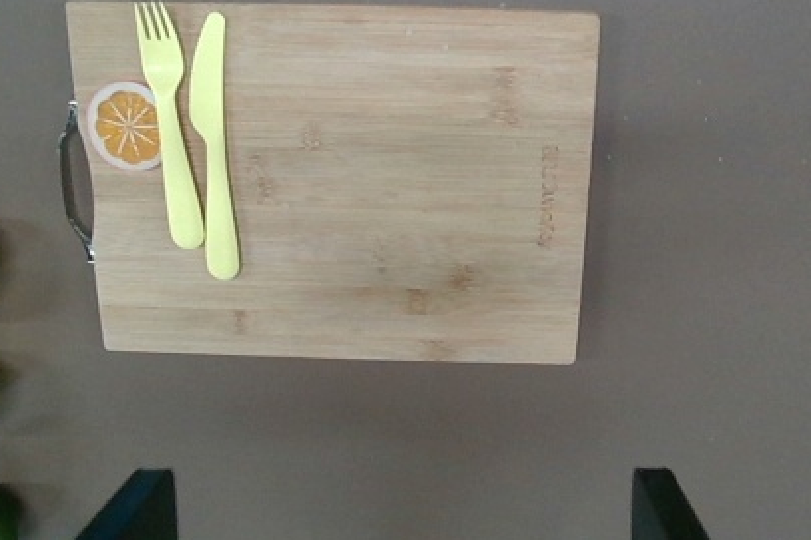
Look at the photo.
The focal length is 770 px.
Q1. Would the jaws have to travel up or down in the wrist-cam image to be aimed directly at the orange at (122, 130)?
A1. In the picture, up.

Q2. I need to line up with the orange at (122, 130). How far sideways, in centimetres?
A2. Maybe 20.1 cm to the left.

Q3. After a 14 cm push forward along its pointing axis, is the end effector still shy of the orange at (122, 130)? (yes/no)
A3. Yes

